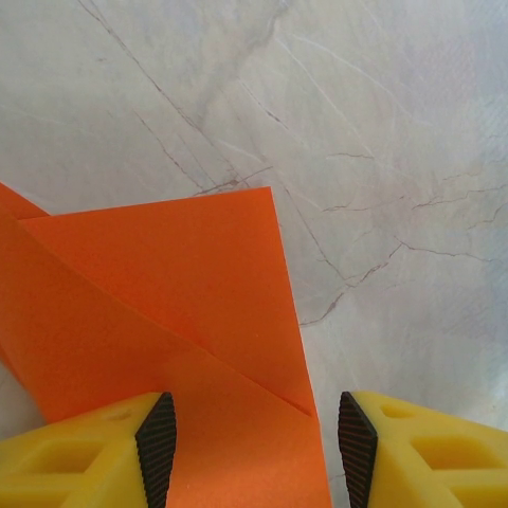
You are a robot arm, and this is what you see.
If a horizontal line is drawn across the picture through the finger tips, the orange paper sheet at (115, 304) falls above it.
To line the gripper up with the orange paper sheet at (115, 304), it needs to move 3 centimetres to the left.
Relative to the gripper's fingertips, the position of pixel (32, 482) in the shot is lower.
